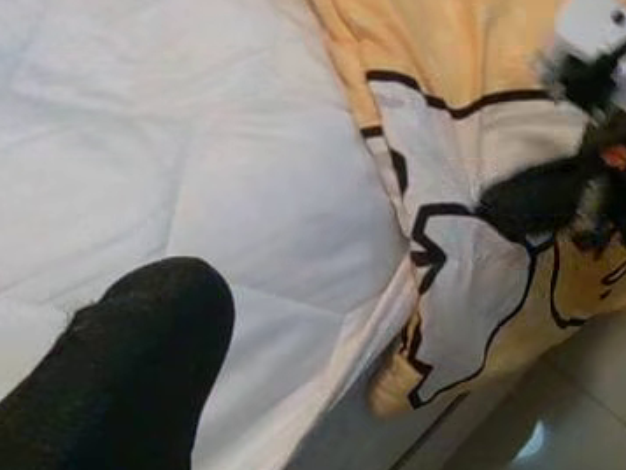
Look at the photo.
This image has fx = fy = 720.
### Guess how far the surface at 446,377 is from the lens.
35.9 cm

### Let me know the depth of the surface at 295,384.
31.0 cm

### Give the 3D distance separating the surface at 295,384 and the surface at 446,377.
9.0 cm

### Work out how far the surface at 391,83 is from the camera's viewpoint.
34.5 cm

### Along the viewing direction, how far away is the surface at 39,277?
29.8 cm

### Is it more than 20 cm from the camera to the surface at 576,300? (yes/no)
Yes

